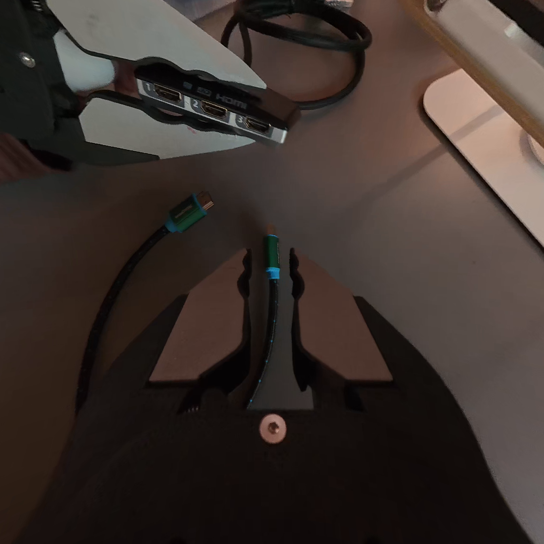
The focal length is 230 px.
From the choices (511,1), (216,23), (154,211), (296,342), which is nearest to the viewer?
(296,342)

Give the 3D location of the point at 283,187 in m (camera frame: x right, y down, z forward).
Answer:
(0.010, -0.075, 0.202)

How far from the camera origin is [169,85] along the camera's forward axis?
0.411 ft

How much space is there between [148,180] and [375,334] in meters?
0.230

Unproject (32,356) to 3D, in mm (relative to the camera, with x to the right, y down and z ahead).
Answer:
(-191, 67, 182)

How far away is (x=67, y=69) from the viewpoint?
125 millimetres

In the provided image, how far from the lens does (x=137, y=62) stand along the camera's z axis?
0.381 ft

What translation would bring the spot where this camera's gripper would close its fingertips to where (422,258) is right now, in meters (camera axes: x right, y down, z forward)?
(0.118, 0.004, 0.026)

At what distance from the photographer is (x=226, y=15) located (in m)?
0.259

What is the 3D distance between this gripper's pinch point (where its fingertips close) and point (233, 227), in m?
0.060

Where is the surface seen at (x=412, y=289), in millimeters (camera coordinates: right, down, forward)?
(107, 13, 173)

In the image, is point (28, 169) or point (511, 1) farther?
point (28, 169)

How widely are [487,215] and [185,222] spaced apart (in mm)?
240

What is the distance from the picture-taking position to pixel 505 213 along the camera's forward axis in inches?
7.16

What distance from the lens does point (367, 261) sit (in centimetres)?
18.1

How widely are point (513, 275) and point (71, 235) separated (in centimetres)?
36.4

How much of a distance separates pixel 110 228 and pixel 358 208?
0.717ft

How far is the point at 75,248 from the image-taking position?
0.202 meters

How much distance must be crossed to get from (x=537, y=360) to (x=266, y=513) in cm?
21.7

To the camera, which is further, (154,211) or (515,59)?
(154,211)

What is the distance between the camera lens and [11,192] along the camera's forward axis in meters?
0.221

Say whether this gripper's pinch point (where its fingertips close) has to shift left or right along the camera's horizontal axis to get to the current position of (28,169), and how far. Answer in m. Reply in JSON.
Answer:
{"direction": "left", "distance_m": 0.224}

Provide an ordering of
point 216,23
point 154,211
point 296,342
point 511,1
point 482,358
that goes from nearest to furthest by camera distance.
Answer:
point 296,342, point 511,1, point 482,358, point 154,211, point 216,23

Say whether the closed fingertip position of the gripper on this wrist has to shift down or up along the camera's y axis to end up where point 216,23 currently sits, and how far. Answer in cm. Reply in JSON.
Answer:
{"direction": "up", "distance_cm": 26.6}

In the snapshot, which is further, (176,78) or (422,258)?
(422,258)

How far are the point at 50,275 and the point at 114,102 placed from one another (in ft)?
0.521

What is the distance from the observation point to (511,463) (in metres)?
0.144
